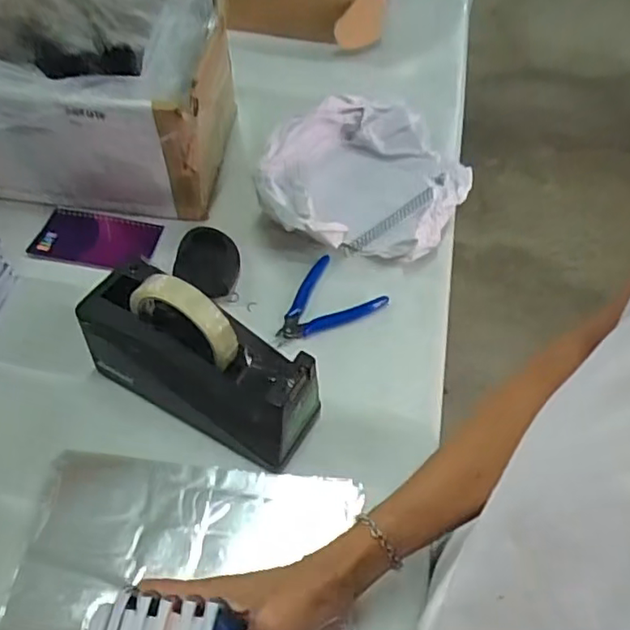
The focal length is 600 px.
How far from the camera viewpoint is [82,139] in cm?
60.1

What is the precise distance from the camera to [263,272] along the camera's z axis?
64.9 cm

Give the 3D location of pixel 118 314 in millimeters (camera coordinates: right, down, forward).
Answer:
(-161, -1, 488)

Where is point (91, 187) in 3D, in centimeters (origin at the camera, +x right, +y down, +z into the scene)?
(-25.0, -14.2, 66.9)

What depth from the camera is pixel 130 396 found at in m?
0.54

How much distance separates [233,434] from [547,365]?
25.1 centimetres

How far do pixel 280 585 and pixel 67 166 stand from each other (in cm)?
49.3

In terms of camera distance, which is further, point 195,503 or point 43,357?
point 43,357

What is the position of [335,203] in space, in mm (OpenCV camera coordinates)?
(23, -131, 723)

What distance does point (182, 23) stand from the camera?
0.63 m

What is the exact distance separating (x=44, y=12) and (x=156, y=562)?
67.2cm

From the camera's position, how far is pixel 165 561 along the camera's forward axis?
45.1 cm

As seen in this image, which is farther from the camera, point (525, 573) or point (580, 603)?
point (525, 573)

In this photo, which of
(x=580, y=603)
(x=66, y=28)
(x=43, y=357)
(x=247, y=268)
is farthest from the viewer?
(x=66, y=28)

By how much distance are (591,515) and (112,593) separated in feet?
1.18

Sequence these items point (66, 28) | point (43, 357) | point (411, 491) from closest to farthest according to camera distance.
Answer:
1. point (411, 491)
2. point (43, 357)
3. point (66, 28)

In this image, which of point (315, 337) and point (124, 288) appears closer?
point (124, 288)

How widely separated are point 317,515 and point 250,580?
118mm

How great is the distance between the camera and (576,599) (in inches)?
8.71

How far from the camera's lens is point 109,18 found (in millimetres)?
759

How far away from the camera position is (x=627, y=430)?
0.21m

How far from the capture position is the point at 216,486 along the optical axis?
48.8 cm

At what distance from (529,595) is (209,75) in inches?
23.88
